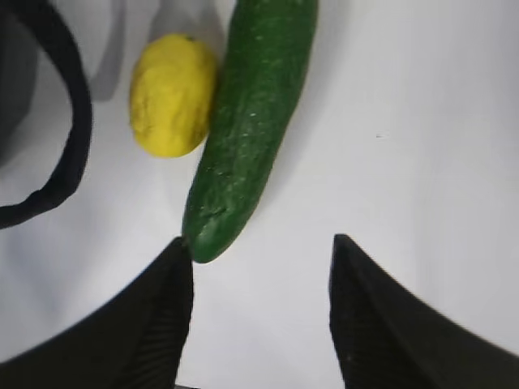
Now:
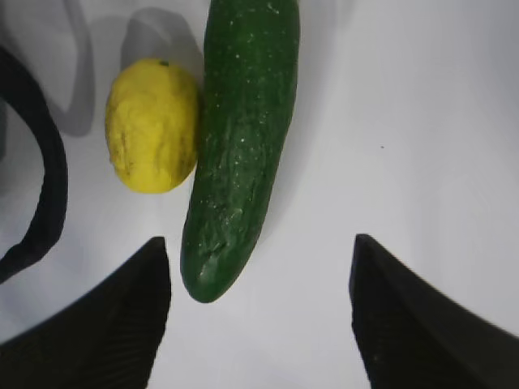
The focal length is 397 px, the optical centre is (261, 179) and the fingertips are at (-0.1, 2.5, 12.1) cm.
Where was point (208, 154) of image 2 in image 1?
[219, 125]
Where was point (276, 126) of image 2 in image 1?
[284, 106]
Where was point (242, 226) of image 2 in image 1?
[242, 194]
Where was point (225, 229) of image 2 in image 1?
[226, 195]
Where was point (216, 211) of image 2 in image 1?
[220, 178]
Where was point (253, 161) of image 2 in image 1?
[260, 135]
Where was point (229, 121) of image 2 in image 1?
[242, 97]
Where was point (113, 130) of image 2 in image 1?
[136, 95]
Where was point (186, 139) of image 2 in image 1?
[201, 110]
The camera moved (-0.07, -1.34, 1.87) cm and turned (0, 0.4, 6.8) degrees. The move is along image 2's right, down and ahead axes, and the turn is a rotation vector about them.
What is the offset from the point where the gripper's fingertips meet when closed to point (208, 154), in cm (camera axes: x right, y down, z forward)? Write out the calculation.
Match in image 1: (219, 125)
Lens distortion: small
With the camera's turn undone = (219, 125) rotated by (0, -0.4, -6.8) degrees = (210, 130)
Disparity in y = 130 - 154 = -24 px
Pixels from centre = 130 - 179 = -49 px
Depth = (focal length * move down - pixels from centre * move ahead) / disparity = (397 * (-1.34) - (-49) * 1.87) / (-24) = (-531.98 - (-91.63)) / (-24) = -440.35 / (-24) = 18.3 cm
Right of the camera = (x - centre x) * depth / focal length = (208 - 261) * 18.3 / 397 = -2.4 cm
Down from the camera = (y - centre y) * depth / focal length = (154 - 179) * 18.3 / 397 = -1.2 cm
From the fingertips = (right, down, depth) - fingertips = (-2.4, -1.2, 18.3) - (-0.1, 2.5, 12.1) = (-2.3, -3.7, 6.2) cm
If I closed now, would that point be between the fingertips? no
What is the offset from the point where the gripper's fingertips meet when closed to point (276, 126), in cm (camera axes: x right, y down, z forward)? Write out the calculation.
Match in image 1: (284, 106)
Lens distortion: small
With the camera's turn undone = (284, 106) rotated by (0, -0.4, -6.8) degrees = (272, 104)
Disparity in y = 104 - 126 = -22 px
Pixels from centre = 104 - 179 = -75 px
Depth = (focal length * move down - pixels from centre * move ahead) / disparity = (397 * (-1.34) - (-75) * 1.87) / (-22) = (-531.98 - (-140.25)) / (-22) = -391.73 / (-22) = 17.8 cm
Right of the camera = (x - centre x) * depth / focal length = (276 - 261) * 17.8 / 397 = 0.7 cm
Down from the camera = (y - centre y) * depth / focal length = (126 - 179) * 17.8 / 397 = -2.4 cm
From the fingertips = (right, down, depth) - fingertips = (0.7, -2.4, 17.8) - (-0.1, 2.5, 12.1) = (0.8, -4.9, 5.7) cm
If I closed now, would that point be between the fingertips? no
